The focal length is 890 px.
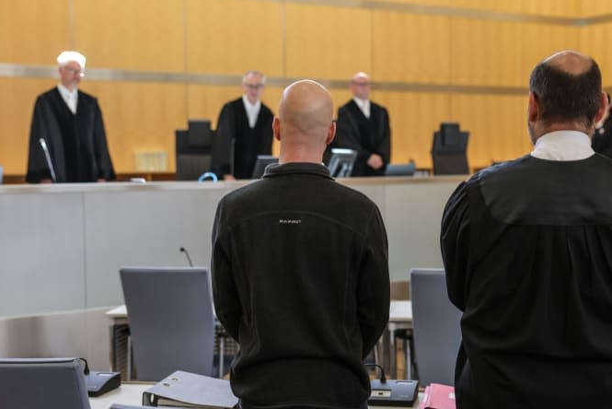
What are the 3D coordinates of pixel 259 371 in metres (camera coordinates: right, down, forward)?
(-0.10, 0.35, 1.88)

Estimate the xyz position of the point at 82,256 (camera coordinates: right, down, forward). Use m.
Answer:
(-1.33, 0.31, 5.35)

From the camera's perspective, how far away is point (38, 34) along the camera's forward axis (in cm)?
860

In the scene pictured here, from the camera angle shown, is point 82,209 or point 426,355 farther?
point 82,209

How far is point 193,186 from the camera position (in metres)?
5.75

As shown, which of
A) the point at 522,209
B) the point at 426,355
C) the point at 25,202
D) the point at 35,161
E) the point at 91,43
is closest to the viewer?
the point at 522,209

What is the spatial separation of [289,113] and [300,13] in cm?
849

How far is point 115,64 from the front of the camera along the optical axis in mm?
9085

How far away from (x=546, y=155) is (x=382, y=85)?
9153mm

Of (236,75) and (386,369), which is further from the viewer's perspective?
(236,75)

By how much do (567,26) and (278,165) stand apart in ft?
36.0

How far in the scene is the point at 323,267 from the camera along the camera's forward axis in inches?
73.9

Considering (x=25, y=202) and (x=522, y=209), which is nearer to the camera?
(x=522, y=209)

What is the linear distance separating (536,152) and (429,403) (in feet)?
2.57

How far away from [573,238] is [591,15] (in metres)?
11.1

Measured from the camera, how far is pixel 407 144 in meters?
10.9

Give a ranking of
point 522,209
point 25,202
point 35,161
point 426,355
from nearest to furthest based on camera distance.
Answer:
point 522,209, point 426,355, point 25,202, point 35,161

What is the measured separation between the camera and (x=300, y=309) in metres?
1.87

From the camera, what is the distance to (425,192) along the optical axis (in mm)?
6620

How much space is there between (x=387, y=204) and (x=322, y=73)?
416cm

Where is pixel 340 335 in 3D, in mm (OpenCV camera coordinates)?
(74, 276, 1876)

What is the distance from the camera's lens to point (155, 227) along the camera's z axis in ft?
18.4

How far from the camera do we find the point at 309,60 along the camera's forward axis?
403 inches
